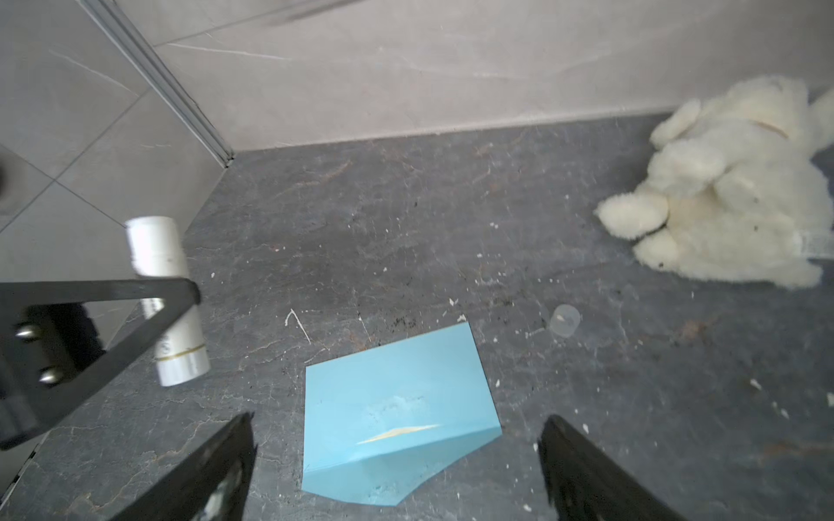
Input: Would a rightward swipe starting at the light blue envelope, as seen by the camera, head toward the plush toy?
Output: yes
Input: Suppose a hand passes sideways just in front of the lens, blocking the light blue envelope earlier than the plush toy. From which side, right or left, did it enter?
Output: left
